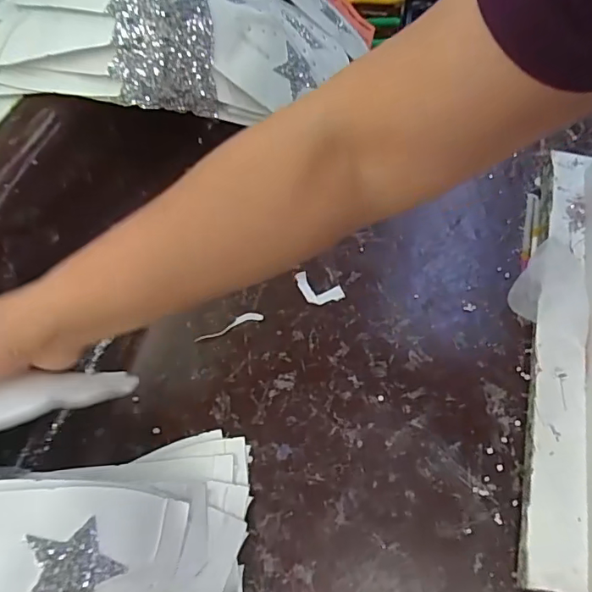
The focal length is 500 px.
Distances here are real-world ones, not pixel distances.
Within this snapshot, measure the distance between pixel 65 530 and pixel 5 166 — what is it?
0.340 metres

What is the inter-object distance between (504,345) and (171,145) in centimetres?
45.0

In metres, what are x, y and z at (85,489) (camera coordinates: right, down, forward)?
(-0.129, 0.119, 0.315)

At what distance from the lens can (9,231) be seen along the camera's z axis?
466 millimetres

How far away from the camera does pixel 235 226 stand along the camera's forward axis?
0.298 meters

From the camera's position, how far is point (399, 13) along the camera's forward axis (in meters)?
0.639

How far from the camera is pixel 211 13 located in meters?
0.458

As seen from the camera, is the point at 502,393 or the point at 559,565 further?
the point at 502,393

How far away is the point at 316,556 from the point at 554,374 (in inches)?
9.09

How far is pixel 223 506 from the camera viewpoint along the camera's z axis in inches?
14.84

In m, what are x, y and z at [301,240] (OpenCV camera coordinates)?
(0.004, -0.034, 0.311)

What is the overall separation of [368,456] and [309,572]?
93mm

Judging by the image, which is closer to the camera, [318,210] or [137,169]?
[318,210]

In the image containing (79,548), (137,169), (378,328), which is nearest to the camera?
(79,548)

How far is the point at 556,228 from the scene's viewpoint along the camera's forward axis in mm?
453

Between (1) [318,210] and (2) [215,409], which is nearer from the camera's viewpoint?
(1) [318,210]

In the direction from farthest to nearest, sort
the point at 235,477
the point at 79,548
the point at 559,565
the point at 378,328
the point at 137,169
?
the point at 137,169
the point at 378,328
the point at 235,477
the point at 559,565
the point at 79,548

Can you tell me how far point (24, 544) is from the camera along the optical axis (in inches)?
10.72

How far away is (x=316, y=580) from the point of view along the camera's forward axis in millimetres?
361

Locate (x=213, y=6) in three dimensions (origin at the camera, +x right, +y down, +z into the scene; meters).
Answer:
(-0.074, -0.266, 0.459)

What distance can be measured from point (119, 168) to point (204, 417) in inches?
11.82

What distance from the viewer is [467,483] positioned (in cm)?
38.3

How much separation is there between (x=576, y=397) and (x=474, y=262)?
0.509ft
